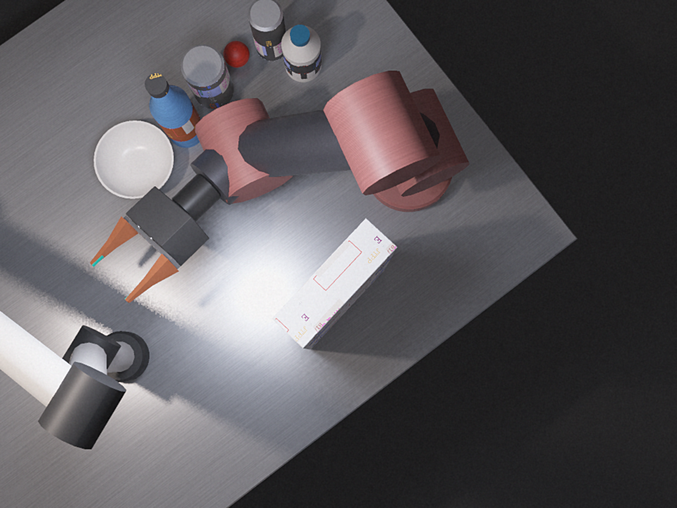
<question>Tell me the distance from the viewpoint to the bottle @ (302, 53). (Unit: m) Digits only.</question>
<answer>1.26</answer>
<question>Would a ruler show the bottle @ (302, 53) as wider than 0.1 metres? (yes/no)</question>
<answer>no</answer>
<question>Give the 3D distance separating the box @ (336, 285) and the bottle @ (302, 53). (Unit: m) Digits only.</question>
<answer>0.42</answer>
<question>Which one is farther, camera-wise: the box @ (336, 285) or the ball @ (236, 53)?</question>
<answer>ball</answer>
